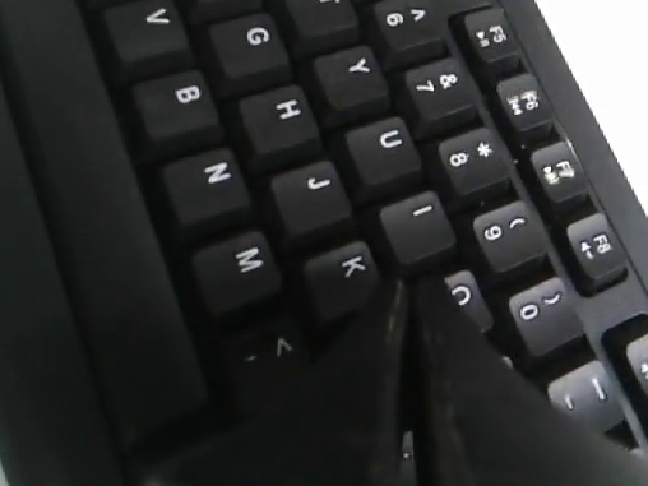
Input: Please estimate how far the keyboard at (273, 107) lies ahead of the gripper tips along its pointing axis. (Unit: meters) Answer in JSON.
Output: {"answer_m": 0.035}
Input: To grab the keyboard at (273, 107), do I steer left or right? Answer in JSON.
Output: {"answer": "left"}
